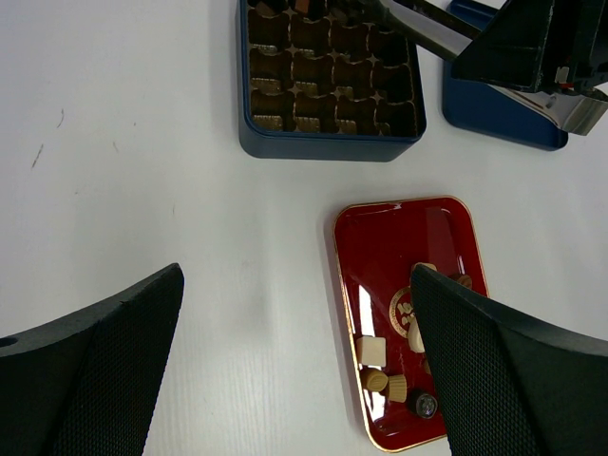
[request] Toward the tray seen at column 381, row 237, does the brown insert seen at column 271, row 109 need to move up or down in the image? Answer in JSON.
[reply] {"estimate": "down"}
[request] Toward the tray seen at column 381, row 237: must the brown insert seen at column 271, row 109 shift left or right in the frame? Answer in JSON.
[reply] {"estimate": "right"}
